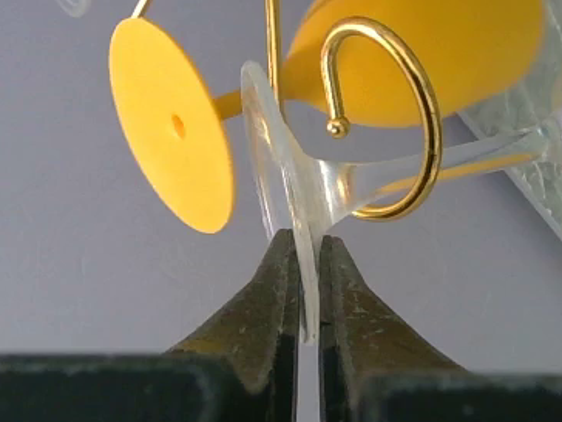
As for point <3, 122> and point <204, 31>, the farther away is point <204, 31>.
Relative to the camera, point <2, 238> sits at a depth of 421 mm.
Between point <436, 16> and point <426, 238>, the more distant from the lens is point <426, 238>.
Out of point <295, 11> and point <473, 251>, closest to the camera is point <473, 251>.
